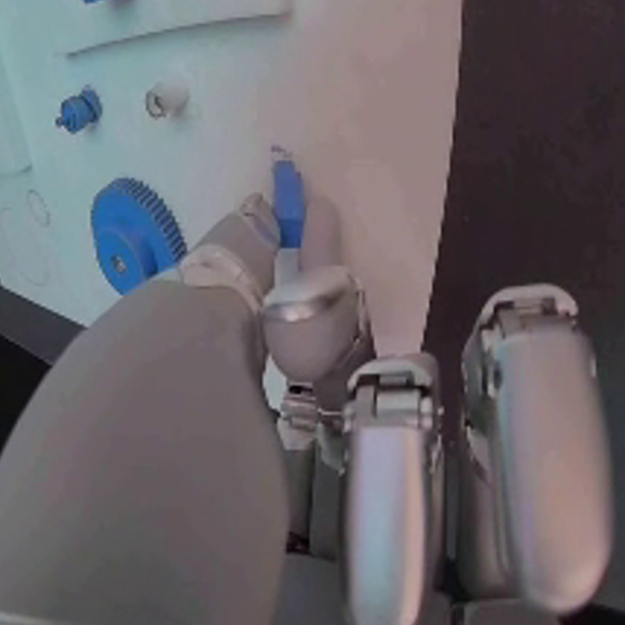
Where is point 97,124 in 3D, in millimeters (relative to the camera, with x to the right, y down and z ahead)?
(-102, -75, 169)

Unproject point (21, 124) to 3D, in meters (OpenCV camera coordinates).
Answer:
(-0.166, -0.091, 0.184)

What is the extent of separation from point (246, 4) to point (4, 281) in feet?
1.07

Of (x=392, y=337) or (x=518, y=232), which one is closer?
(x=518, y=232)

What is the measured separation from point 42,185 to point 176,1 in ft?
0.49

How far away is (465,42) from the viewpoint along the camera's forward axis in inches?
4.30

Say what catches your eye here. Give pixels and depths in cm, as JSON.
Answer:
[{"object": "small blue peg", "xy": [287, 197], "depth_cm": 13.3}]

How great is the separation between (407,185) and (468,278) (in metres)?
0.04

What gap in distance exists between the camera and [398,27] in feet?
0.36

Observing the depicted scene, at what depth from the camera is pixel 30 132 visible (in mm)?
185

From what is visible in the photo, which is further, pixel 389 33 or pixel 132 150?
pixel 132 150

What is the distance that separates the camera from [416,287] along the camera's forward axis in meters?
0.16

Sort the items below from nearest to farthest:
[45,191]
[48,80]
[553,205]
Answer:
[553,205]
[48,80]
[45,191]

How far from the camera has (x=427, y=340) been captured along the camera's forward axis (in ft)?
0.56

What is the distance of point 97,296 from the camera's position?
245 mm

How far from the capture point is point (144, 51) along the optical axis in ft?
0.46

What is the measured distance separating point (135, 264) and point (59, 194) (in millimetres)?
81

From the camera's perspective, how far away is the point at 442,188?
5.33 inches
